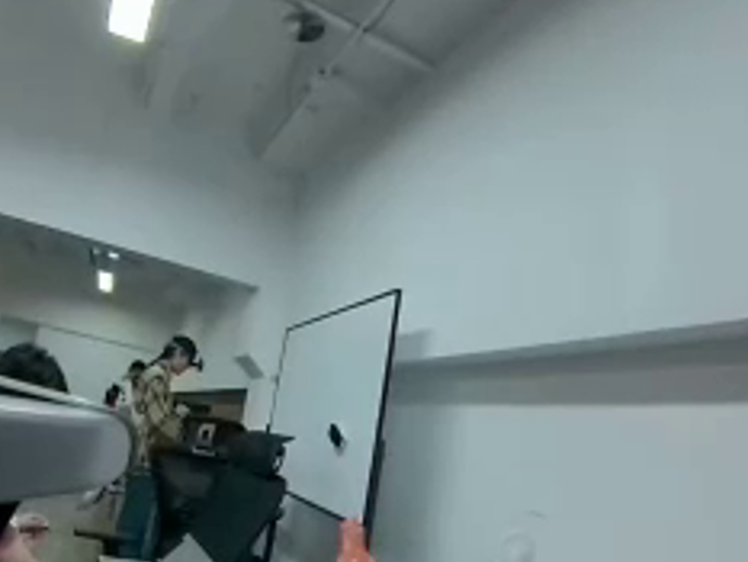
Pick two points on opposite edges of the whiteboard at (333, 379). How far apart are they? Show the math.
True size ≈ 85.8 cm
Endpoints: (317, 505), (342, 311)
Apparent size = √((342 - 317)² + (505 - 311)²) = 196 px
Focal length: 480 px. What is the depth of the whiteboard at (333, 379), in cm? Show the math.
Depth = focal length × true size / apparent size = 480 × 85.8 / 196 = 210.1 cm
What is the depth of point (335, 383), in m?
2.083
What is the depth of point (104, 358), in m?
5.459
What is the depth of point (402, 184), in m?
2.251
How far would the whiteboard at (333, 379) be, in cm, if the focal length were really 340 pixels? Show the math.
Depth = focal length × true size / apparent size = 340 × 85.8 / 196 = 148.8 cm
